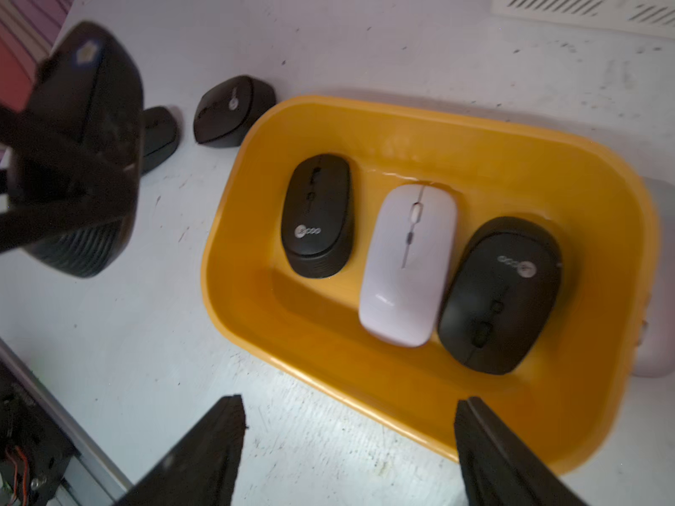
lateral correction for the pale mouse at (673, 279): Right
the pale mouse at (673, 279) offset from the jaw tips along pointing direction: 9.1 cm
